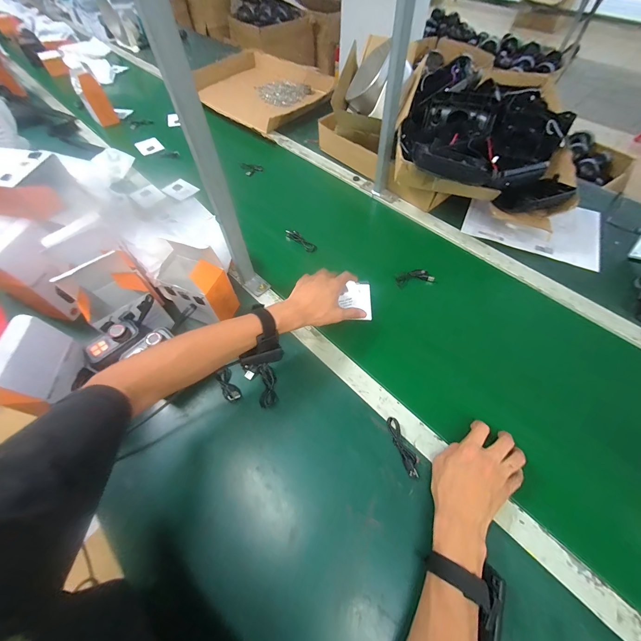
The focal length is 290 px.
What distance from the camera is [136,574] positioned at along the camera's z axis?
1.183 ft

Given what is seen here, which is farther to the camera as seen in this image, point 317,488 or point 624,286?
point 624,286

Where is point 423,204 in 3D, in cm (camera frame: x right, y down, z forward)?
(25.9, -29.1, 73.5)

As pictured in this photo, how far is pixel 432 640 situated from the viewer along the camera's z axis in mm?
304

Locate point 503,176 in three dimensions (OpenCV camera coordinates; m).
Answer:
(0.379, -0.299, 0.606)

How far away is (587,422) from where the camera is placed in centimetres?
68.1

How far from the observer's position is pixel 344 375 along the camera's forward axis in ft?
1.70

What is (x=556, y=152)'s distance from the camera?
0.68 metres

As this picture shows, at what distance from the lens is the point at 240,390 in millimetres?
501

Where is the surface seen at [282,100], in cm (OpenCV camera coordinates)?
(-13.7, -80.0, 106.0)

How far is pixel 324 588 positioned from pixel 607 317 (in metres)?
0.68

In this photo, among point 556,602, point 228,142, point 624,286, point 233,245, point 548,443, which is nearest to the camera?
point 556,602

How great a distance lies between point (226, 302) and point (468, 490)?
1.574ft

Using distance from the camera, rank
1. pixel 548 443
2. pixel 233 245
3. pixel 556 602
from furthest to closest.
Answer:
pixel 548 443 → pixel 233 245 → pixel 556 602

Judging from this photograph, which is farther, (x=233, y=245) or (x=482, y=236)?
(x=482, y=236)

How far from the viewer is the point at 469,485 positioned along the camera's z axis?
380 mm

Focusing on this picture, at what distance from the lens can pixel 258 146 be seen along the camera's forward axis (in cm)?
92.2

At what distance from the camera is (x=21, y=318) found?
0.37 m

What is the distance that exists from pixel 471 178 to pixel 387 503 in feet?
2.08

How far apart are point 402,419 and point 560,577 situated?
0.26 meters

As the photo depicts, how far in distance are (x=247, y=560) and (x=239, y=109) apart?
1197mm

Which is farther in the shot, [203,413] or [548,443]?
[548,443]

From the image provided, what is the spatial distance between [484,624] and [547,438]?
589 mm
